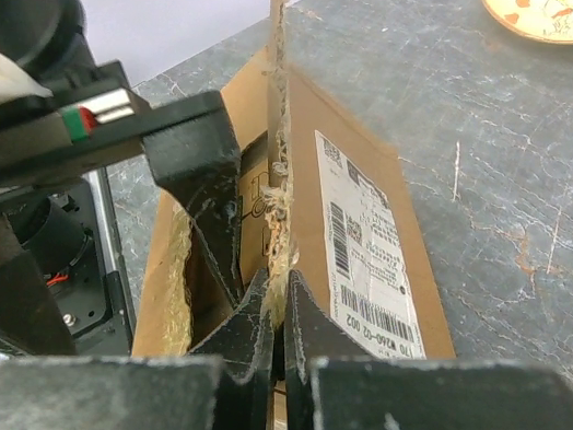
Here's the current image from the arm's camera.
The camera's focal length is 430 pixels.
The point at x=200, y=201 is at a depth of 14 cm.
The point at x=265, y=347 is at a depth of 8 cm.
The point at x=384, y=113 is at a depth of 44 cm.
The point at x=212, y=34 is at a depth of 63 cm.
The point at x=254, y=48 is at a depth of 57 cm.
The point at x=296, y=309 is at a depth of 11 cm.
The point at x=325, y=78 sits 49 cm from the camera.
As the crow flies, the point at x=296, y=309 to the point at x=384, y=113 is 37 cm.
